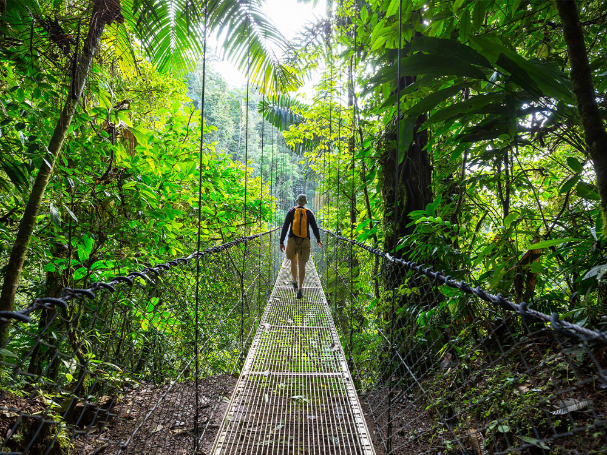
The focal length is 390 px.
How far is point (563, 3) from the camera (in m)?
1.674
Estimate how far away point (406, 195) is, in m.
3.879
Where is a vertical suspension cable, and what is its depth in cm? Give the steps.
Location: (245, 187)
Edges: (243, 357), (250, 5)
Size in pixels = sqrt((250 - 243)^2 + (357 - 5)^2) = 352 px
Real size ≈ 357.1 cm
Depth = focal length * real size / size in pixels = 390 * 357.1 / 352 = 395.7 cm
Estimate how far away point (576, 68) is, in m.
1.680
